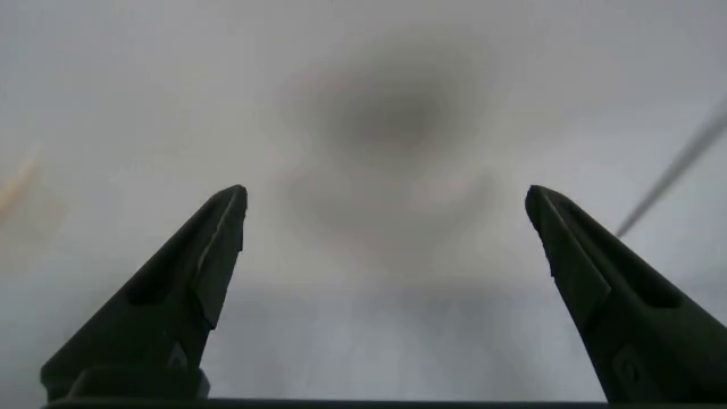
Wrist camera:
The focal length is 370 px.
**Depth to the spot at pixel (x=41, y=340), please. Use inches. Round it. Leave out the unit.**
22

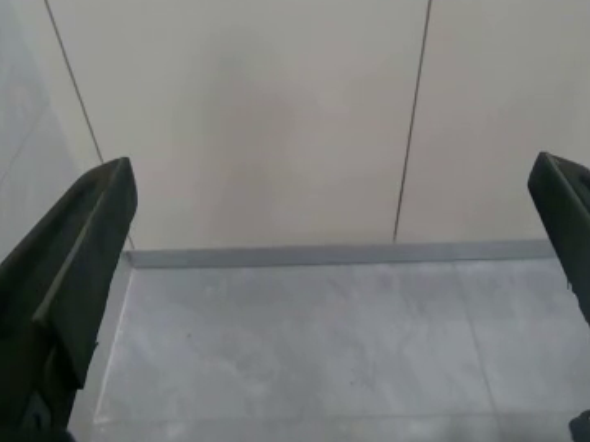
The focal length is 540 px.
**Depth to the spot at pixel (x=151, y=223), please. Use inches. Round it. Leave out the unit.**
29

